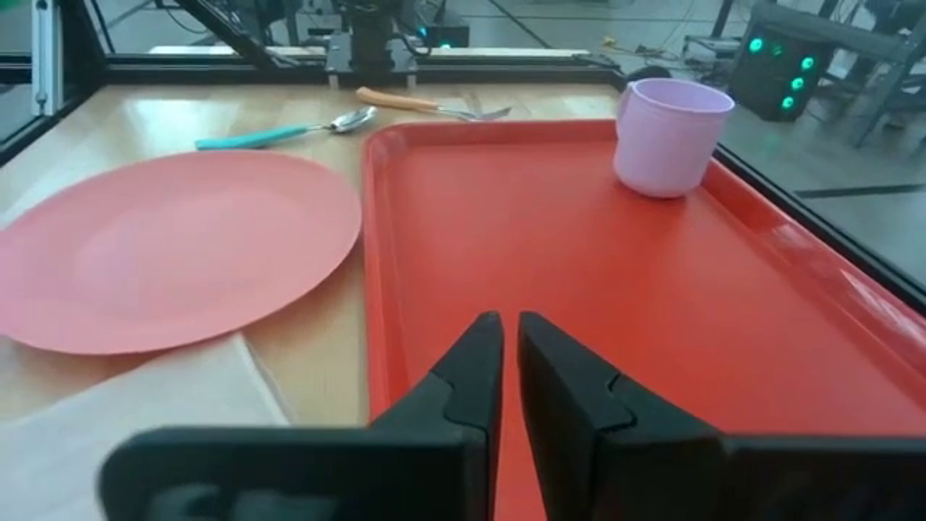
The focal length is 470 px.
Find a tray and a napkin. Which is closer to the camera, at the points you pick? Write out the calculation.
Tray: at (692, 284), depth ≈ 34.5 cm
Napkin: at (200, 385), depth ≈ 24.7 cm
Comparison: 24.7 < 34.5
Answer: napkin
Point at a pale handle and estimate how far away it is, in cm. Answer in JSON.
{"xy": [378, 99], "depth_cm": 58.9}
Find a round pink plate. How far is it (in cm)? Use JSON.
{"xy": [159, 255], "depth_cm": 33.8}
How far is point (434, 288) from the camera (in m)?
0.33
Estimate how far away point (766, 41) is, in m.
3.15
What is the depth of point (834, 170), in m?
2.60
